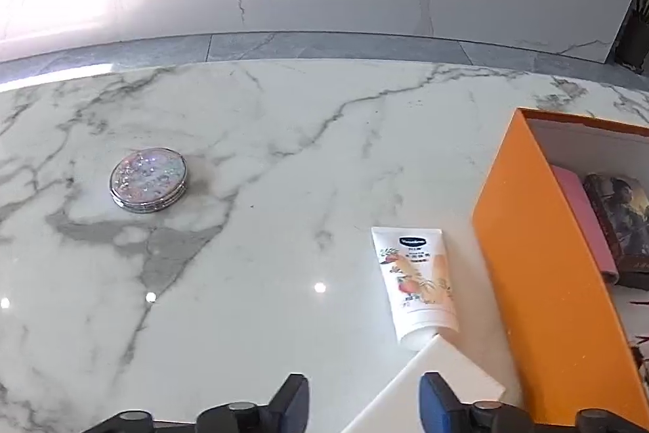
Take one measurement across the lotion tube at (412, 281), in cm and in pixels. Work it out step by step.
True size ~ 4.6 cm
Edges: (385, 286), (449, 275)
Size in the image = sqrt((449 - 385)**2 + (286 - 275)**2) = 65 px
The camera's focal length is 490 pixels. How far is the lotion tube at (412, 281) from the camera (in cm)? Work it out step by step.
Distance = focal length * true size / size in the image = 490 * 4.6 / 65 = 34.7 cm
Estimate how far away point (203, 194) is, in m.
0.384
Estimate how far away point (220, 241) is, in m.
0.358
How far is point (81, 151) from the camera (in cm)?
39.8
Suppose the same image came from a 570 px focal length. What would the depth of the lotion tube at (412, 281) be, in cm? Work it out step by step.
Distance = focal length * true size / size in the image = 570 * 4.6 / 65 = 40.3 cm
